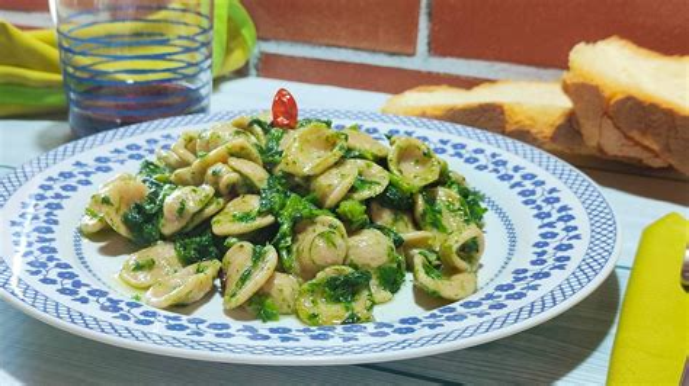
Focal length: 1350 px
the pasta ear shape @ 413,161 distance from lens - 60.0 centimetres
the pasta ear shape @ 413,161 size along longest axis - 2.5 centimetres
